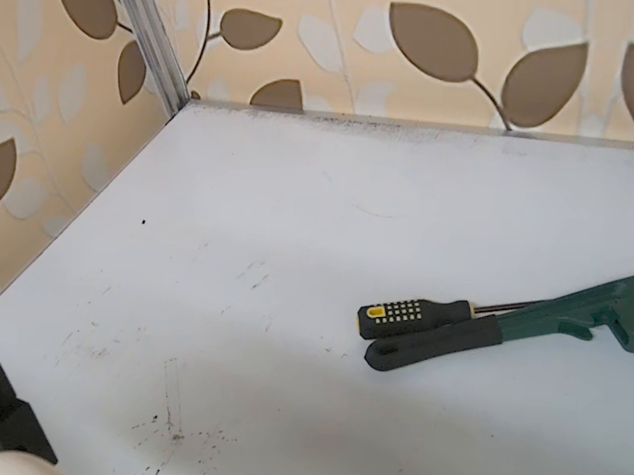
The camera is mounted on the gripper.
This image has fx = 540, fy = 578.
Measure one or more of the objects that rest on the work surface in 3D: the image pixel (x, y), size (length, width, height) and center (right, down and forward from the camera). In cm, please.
- black screwdriver: [393, 318], [13.3, 2.1, 2.9], [10.2, 6.9, 46.1] cm

